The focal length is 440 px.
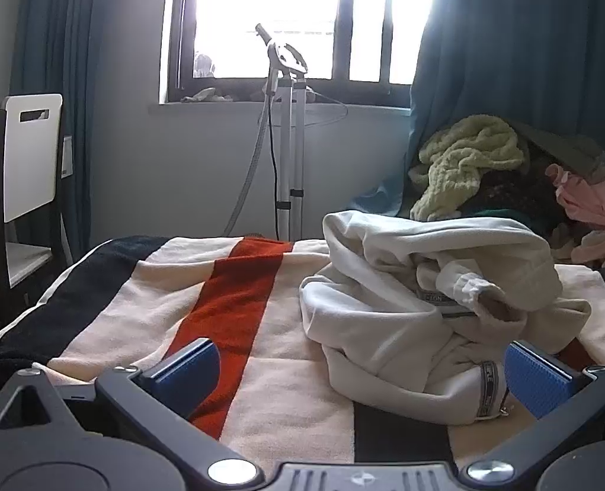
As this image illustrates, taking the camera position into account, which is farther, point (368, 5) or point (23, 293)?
point (368, 5)

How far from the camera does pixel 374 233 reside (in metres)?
0.547

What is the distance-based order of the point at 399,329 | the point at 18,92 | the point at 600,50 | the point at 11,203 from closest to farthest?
the point at 399,329
the point at 11,203
the point at 600,50
the point at 18,92

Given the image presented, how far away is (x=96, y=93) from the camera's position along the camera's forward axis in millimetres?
1833

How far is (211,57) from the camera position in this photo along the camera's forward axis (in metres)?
1.897

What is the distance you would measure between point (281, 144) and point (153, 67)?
0.709 meters

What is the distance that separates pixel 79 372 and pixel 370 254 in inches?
14.49

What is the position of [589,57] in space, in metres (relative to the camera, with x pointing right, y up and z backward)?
(1.221, 0.827, -1.494)

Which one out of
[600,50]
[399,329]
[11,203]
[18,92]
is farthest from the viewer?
[18,92]

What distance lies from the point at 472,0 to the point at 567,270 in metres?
1.342

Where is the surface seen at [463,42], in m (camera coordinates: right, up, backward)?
(0.622, 0.811, -1.545)

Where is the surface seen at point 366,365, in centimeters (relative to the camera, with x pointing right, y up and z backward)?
(6.0, -11.5, -41.1)

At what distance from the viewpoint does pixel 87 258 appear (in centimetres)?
62.5

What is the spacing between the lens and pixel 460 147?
1484 millimetres

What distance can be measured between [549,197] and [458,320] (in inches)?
42.99

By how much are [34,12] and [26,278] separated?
4.203 ft

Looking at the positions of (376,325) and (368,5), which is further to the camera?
(368,5)

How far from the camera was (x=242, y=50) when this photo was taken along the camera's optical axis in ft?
6.169

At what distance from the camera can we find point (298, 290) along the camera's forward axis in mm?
596

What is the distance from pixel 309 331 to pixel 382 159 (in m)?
1.434

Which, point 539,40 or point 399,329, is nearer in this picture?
point 399,329

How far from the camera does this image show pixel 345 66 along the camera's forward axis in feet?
6.061

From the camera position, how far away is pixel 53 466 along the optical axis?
59mm
